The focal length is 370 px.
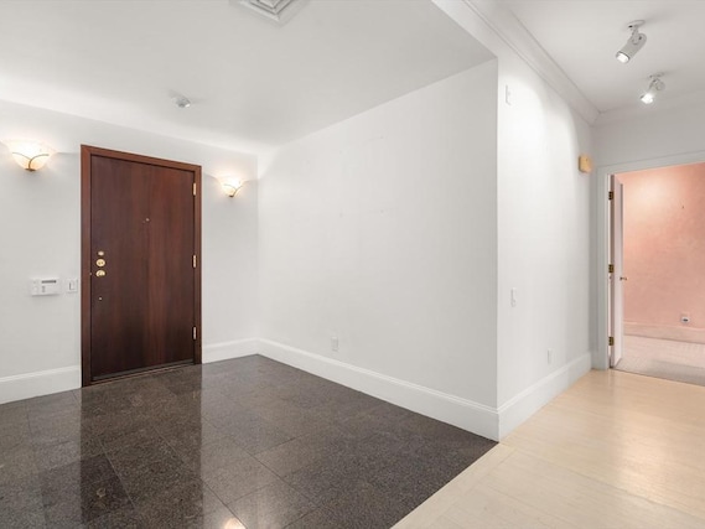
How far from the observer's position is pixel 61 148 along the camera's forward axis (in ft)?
11.4

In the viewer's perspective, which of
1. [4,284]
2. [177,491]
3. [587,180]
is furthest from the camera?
[587,180]

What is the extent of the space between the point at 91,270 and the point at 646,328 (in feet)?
24.4

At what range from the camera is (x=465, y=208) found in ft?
8.81

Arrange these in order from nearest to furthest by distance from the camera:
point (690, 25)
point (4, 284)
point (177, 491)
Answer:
1. point (177, 491)
2. point (690, 25)
3. point (4, 284)

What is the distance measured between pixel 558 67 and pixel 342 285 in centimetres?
265

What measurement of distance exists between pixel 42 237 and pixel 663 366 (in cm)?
656

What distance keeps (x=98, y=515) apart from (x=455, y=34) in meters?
3.21

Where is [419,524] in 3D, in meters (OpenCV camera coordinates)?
(0.31, 1.21, 1.72)

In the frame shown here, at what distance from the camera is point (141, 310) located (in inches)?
155

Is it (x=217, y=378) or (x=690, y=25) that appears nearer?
(x=690, y=25)

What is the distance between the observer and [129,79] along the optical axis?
2.88 metres

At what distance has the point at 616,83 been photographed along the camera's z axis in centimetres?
337

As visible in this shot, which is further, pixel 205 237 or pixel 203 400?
pixel 205 237

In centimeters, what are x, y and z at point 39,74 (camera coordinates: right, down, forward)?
(-240, -145, 281)

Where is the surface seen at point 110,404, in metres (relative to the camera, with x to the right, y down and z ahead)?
(-2.05, 1.19, 3.13)

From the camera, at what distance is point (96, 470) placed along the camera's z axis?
2.14m

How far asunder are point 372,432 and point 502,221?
1.74 metres

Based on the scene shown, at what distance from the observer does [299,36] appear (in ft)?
7.62

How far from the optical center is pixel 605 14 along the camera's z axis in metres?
2.38

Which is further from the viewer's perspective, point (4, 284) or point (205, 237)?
point (205, 237)

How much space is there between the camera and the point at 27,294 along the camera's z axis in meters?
3.30

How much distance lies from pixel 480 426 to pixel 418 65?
8.42 ft
